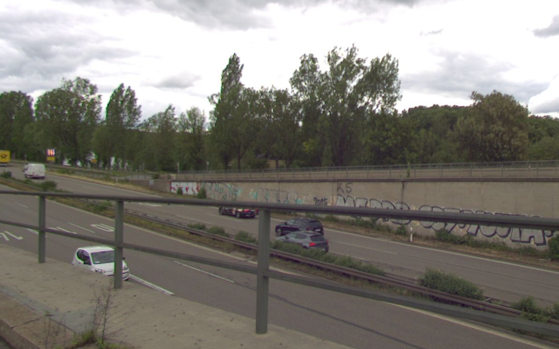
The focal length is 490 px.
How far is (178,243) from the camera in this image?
36.0m

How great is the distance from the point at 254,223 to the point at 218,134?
108 feet

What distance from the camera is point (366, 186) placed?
43.0m

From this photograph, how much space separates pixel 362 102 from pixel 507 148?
79.0 feet

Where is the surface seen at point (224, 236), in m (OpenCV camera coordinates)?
(-3.67, 4.09, 34.57)

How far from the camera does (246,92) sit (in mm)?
74334

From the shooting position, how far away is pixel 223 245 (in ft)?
111

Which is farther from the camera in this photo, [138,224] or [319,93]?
[319,93]

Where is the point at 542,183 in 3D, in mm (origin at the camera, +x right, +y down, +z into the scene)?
(17619, 625, 31198)

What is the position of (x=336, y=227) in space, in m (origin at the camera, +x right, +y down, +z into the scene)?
(5.10, 4.61, 43.93)

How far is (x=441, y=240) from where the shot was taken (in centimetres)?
3670

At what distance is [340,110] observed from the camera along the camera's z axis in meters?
59.5

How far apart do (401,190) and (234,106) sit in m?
40.6

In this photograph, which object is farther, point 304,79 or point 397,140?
point 304,79

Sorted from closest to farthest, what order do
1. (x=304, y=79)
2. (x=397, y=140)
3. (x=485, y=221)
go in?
(x=485, y=221) → (x=397, y=140) → (x=304, y=79)

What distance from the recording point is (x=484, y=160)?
4366 centimetres

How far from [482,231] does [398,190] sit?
8.01 m

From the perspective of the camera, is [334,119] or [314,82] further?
[314,82]

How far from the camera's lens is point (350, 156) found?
6730 cm

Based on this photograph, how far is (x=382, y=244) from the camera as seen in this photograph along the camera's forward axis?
36.9 m

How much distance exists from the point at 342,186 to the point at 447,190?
11.0 metres

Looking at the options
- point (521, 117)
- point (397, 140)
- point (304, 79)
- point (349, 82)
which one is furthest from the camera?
point (304, 79)

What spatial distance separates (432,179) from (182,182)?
129ft
